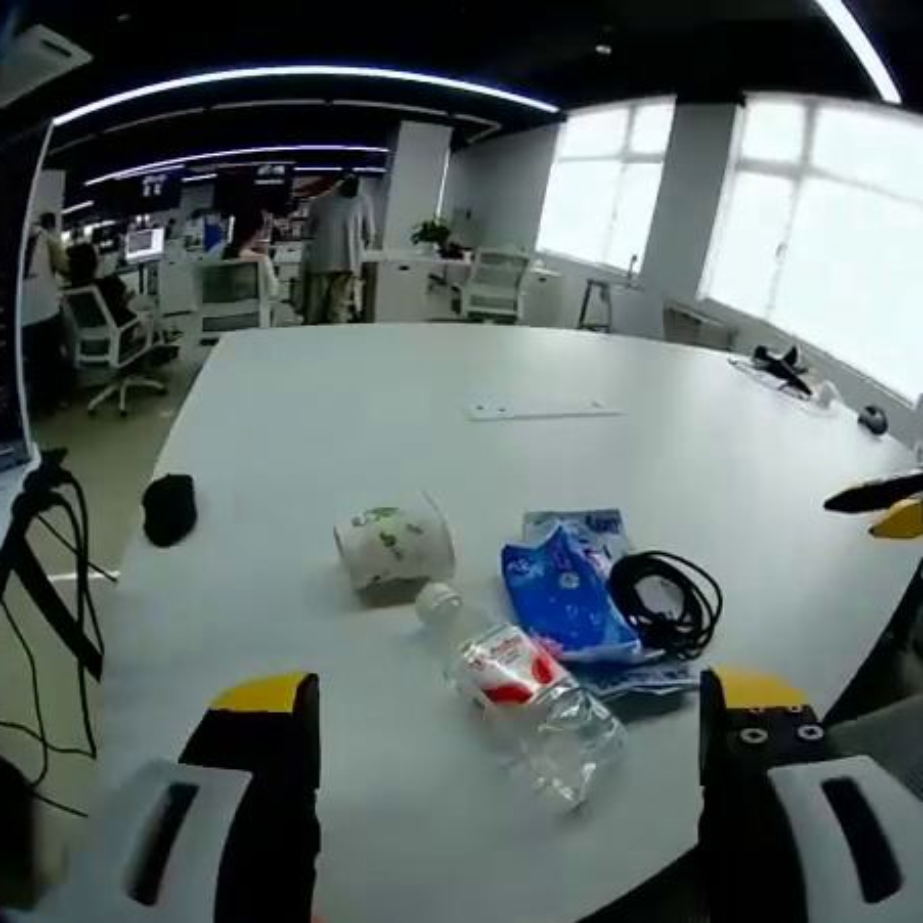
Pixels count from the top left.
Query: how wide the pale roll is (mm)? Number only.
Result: 56
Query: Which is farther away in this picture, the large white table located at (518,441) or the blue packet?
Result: large white table
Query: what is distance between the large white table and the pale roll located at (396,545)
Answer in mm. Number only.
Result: 320
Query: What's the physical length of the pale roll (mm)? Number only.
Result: 88
